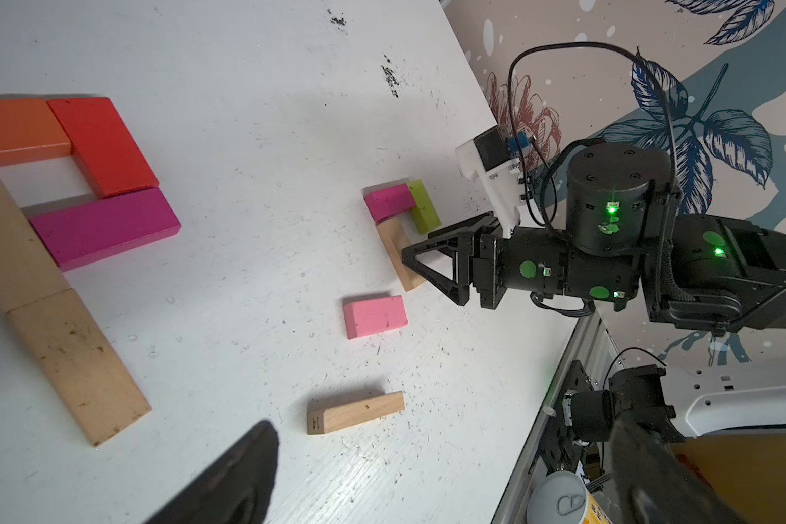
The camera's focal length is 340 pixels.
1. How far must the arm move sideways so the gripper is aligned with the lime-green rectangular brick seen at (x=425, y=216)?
Left 1.9 cm.
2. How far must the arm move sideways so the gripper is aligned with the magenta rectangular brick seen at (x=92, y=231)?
Left 20.1 cm.
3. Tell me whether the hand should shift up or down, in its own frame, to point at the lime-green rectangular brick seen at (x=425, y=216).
Down.
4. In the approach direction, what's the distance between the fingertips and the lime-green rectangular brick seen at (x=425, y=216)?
About 32.2 cm.
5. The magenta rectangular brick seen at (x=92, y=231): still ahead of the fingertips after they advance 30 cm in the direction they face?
No.
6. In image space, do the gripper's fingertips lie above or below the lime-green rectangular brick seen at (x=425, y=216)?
Below.
